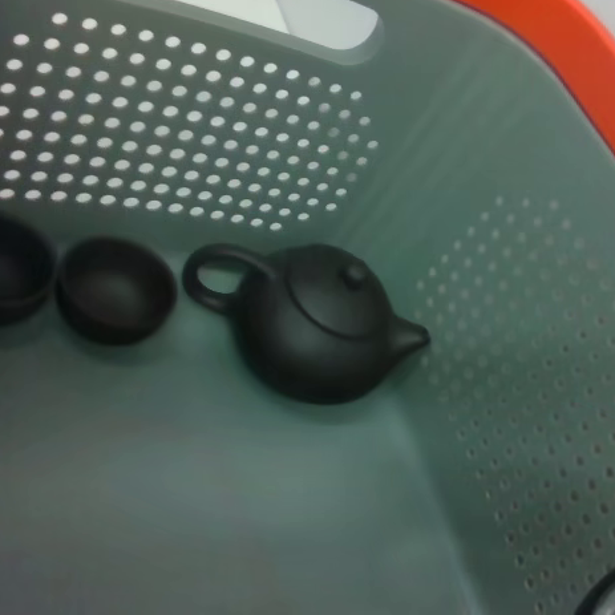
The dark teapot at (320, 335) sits 35.2 cm from the camera.
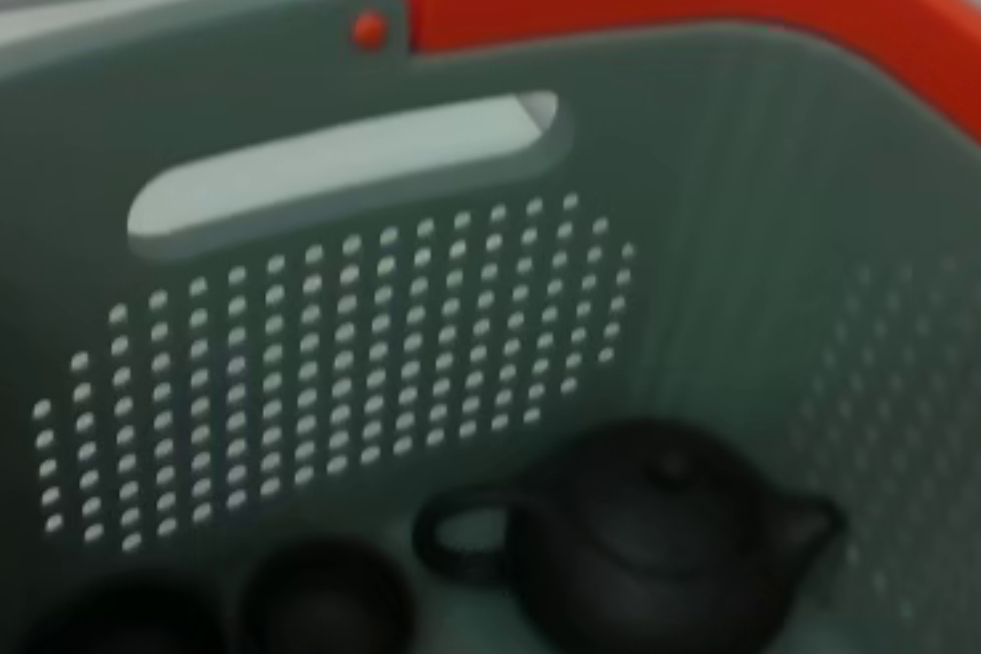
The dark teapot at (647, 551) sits 42.5 cm from the camera.
